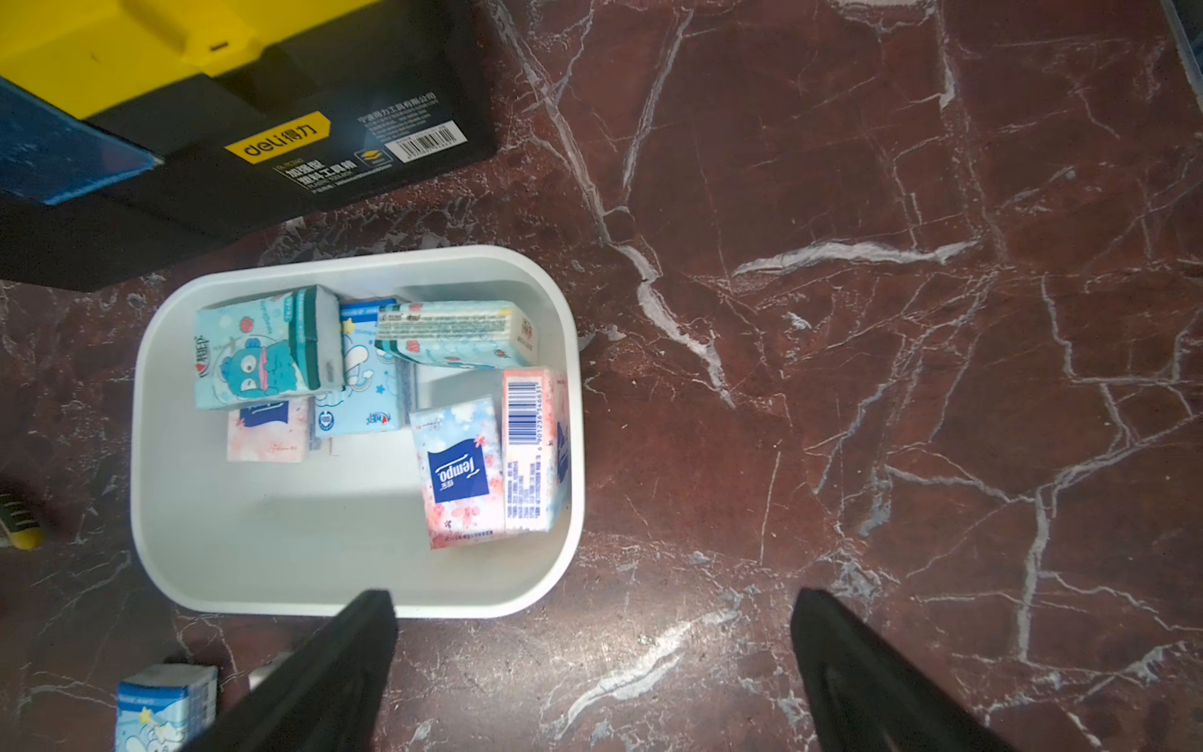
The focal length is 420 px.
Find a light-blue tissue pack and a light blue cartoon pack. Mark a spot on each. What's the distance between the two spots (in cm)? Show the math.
Light-blue tissue pack: pixel (373, 403), depth ≈ 24.7 cm
Light blue cartoon pack: pixel (269, 346), depth ≈ 22.6 cm
Offset across the image ≈ 5.4 cm
Depth offset = 24.7 − 22.6 = 2.1 cm
Straight-line distance = √(offset across the image² + depth offset²) = √(5.4² + 2.1²) = 5.8 cm
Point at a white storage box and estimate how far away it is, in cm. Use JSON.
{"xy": [252, 536], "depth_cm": 26.5}
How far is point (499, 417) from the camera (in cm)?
24.0
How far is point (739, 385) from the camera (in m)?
0.25
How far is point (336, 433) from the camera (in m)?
0.25
